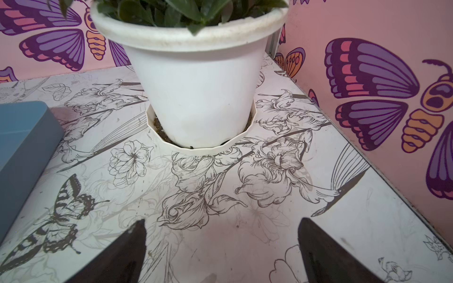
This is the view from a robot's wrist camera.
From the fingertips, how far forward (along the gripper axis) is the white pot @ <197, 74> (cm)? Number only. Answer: 6.8
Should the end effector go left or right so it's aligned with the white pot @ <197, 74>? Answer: left
